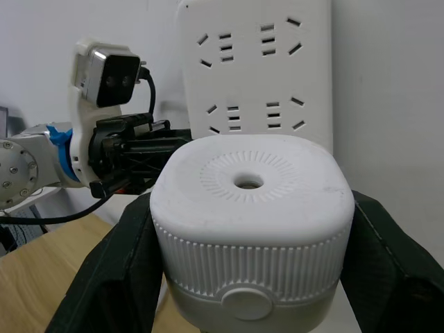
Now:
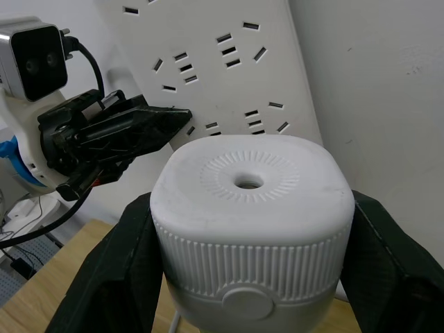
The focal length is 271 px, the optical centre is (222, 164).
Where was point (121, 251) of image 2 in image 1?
on the gripper
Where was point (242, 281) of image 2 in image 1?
moved
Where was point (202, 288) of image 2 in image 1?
on the gripper
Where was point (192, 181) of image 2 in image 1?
moved
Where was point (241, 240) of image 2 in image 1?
moved
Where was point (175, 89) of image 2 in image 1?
hidden
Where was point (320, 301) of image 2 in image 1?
on the gripper
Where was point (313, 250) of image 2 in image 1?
on the gripper
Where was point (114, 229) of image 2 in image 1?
on the gripper
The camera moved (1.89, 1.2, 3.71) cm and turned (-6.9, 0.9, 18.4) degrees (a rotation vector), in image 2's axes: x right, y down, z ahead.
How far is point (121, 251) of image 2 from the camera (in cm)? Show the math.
In image 1: it moves with the camera, so can't triangulate
Depth ≈ 6.3 cm
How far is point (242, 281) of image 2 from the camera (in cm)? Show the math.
In image 1: it moved, so can't triangulate
Depth ≈ 6.6 cm
